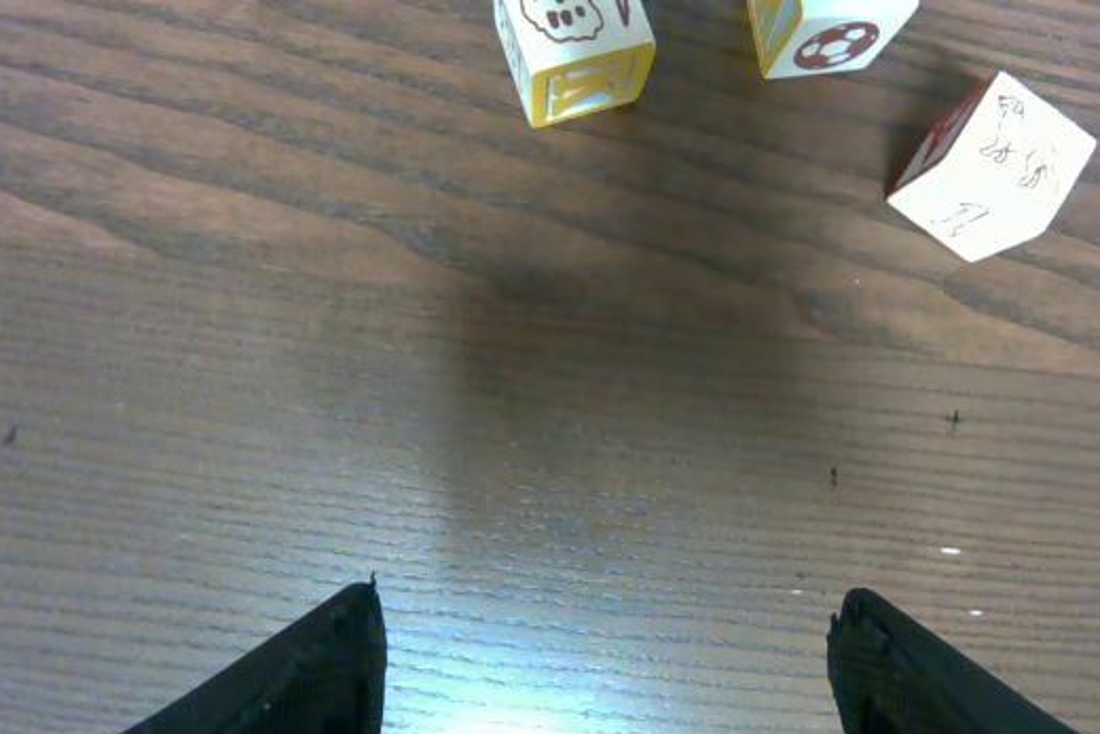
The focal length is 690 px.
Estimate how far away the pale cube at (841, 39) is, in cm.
17.4
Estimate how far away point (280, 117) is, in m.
0.173
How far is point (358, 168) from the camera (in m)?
0.174
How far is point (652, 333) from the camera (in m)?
0.179
